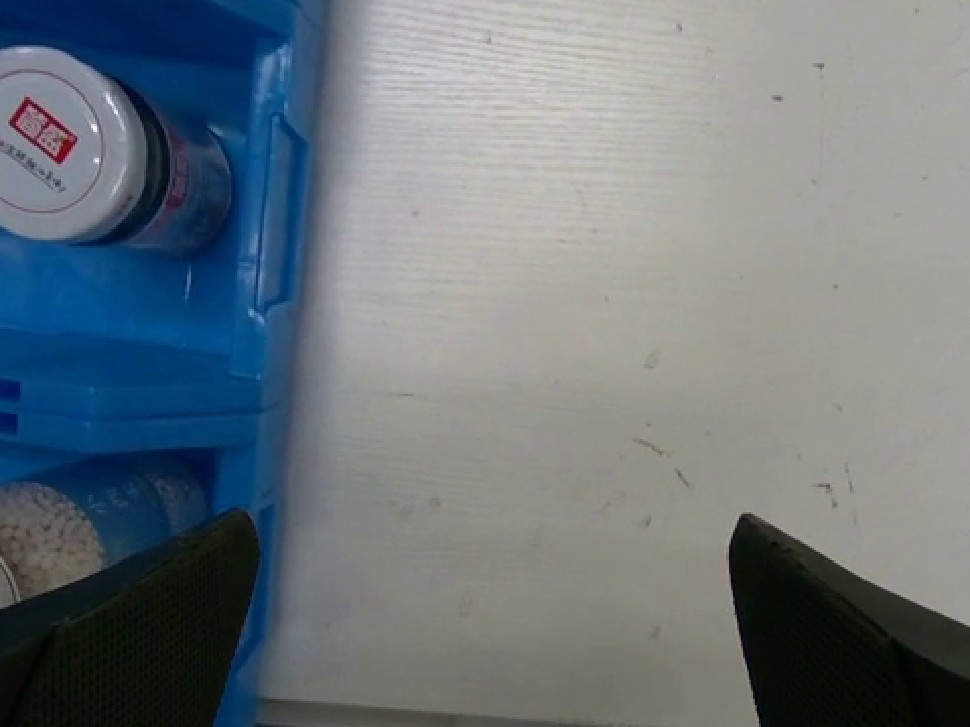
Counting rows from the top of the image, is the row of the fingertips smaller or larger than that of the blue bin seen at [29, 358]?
larger
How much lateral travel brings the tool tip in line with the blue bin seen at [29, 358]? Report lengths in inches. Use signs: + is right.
-7.0
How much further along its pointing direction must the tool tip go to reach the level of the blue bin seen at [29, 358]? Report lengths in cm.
12.5
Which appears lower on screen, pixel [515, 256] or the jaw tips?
the jaw tips
